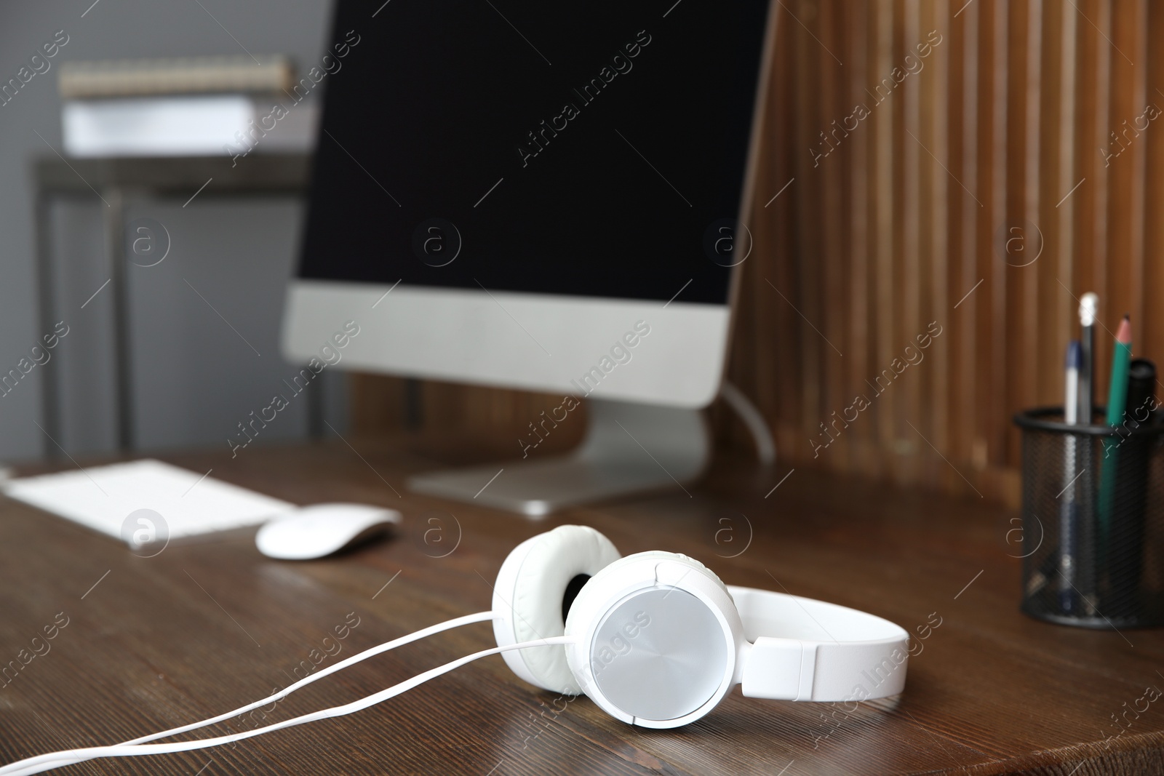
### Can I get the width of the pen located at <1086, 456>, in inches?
Roughly 0.3 inches.

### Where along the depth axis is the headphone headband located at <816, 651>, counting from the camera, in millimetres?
Somewhere near 717 millimetres.

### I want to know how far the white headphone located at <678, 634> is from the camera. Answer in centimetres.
Roughly 70.8 centimetres.

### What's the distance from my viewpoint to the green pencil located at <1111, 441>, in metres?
Close to 0.857 metres.

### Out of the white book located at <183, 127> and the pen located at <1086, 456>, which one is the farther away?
The white book is deeper.

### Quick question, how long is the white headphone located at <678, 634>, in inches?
It comes to about 7.1 inches.

